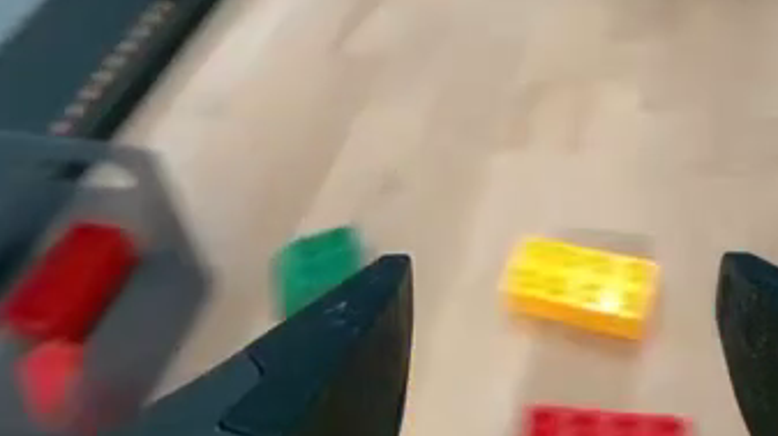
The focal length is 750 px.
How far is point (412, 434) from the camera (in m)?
0.32
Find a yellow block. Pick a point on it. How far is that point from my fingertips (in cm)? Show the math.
Where the fingertips would meet: pixel (564, 301), depth ~ 11.0 cm
Yellow block: pixel (578, 284), depth ~ 33.8 cm
Ahead = object depth - fingertip depth = 33.8 - 11.0 = 22.8 cm
Right of the fingertips ~ 2.7 cm
Down from the fingertips ~ 3.2 cm
Straight-line distance = sqrt(ahead**2 + right**2 + down**2) = sqrt(22.8**2 + 2.7**2 + 3.2**2) = 23.2 cm
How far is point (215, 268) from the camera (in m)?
0.40
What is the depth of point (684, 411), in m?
0.31
